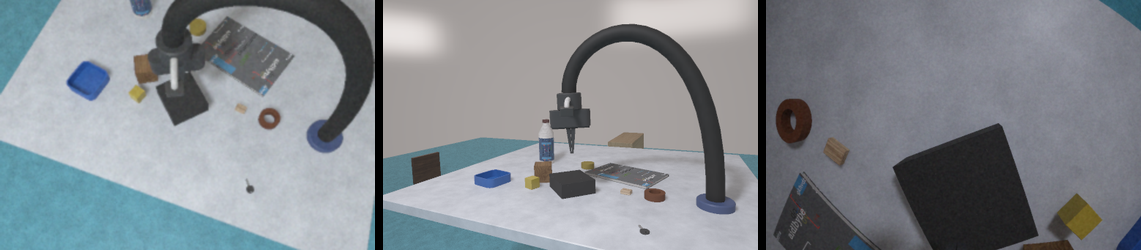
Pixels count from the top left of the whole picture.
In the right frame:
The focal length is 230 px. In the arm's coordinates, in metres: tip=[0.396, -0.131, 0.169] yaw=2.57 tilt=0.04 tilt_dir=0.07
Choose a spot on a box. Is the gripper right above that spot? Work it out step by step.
Box: pixel (968, 193)
Where the gripper would land: (965, 201)
Gap right in the picture ≈ 0.003 m
Gap up in the picture ≈ 0.008 m
Picture right, in the arm's axes = (cos(yaw), sin(yaw)) = (cos(2.57), sin(2.57)) = (-0.841, 0.541)
Picture up, in the arm's axes = (-sin(yaw), cos(yaw)) = (-0.541, -0.841)
Move = gap right * picture right + gap up * picture up = 0.003 * (-0.841, 0.541) + 0.008 * (-0.541, -0.841) = (-0.007, -0.005) m
Goal = tip + move = (0.396, -0.131) + (-0.007, -0.005) = (0.389, -0.136) m
Distance to move = sqrt((-0.007)^2 + (-0.005)^2) = 0.009 m
Lined up (within 0.02 m)? 0.009 < 0.02, so yes
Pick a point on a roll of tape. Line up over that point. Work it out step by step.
Roll of tape: pixel (801, 118)
Where the gripper would land: (965, 201)
Gap right in the picture ≈ -0.202 m
Gap up in the picture ≈ 0.082 m
Picture right, in the arm's axes = (cos(yaw), sin(yaw)) = (cos(2.57), sin(2.57)) = (-0.841, 0.541)
Picture up, in the arm's axes = (-sin(yaw), cos(yaw)) = (-0.541, -0.841)
Move = gap right * picture right + gap up * picture up = -0.202 * (-0.841, 0.541) + 0.082 * (-0.541, -0.841) = (0.126, -0.178) m
Goal = tip + move = (0.396, -0.131) + (0.126, -0.178) = (0.522, -0.309) m
Distance to move = sqrt(0.126^2 + (-0.178)^2) = 0.218 m
Lined up before moving (within 0.02 m)? 0.218 >= 0.02, so no
